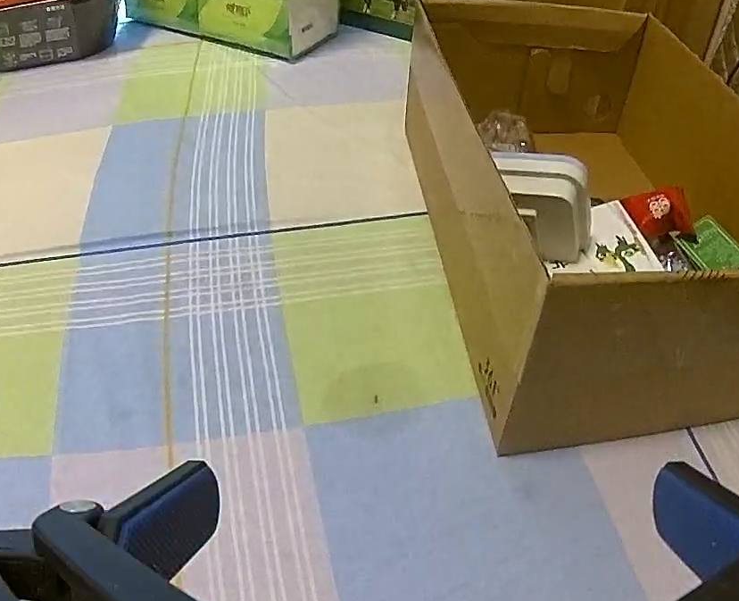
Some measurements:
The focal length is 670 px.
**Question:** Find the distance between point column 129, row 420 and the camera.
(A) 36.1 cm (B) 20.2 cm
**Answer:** A

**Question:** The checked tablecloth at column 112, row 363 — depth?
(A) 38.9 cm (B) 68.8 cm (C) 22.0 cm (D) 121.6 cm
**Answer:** A

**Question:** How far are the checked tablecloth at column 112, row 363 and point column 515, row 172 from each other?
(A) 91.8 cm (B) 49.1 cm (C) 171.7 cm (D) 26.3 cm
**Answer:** D

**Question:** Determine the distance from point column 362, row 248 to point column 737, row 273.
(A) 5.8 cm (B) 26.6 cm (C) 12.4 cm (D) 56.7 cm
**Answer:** B

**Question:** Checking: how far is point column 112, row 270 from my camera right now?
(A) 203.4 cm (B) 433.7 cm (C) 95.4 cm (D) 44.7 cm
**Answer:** D

